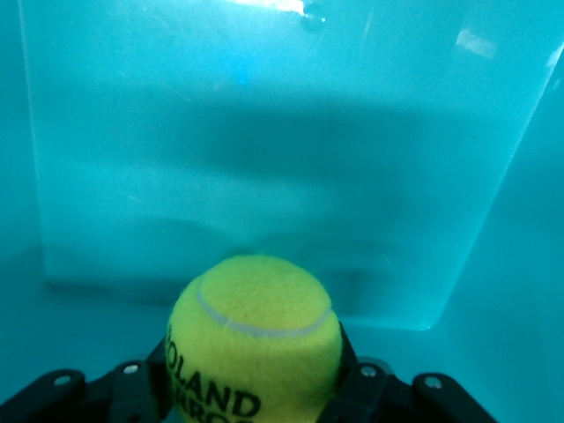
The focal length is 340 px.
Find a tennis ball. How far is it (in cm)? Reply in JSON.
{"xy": [253, 345], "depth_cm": 10.6}
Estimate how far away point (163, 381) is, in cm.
12.4
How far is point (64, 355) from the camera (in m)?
0.15
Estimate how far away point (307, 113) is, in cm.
14.9
